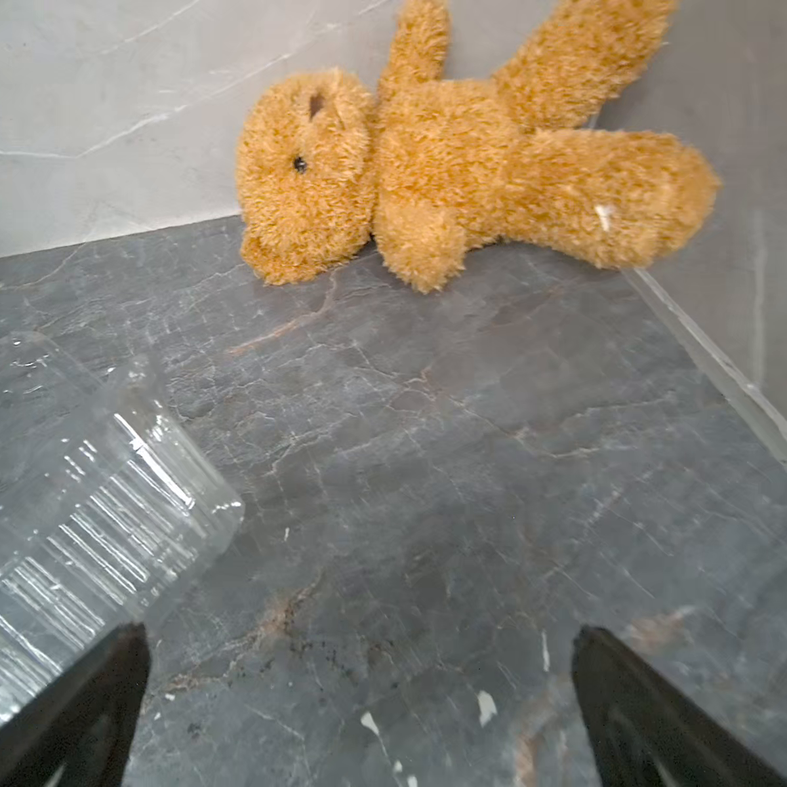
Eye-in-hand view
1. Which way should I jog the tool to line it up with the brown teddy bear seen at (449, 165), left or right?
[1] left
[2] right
2
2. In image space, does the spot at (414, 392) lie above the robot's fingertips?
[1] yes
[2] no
1
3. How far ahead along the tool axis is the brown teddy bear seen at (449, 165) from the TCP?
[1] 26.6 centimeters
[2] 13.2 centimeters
1
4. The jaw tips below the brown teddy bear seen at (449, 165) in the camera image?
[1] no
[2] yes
2
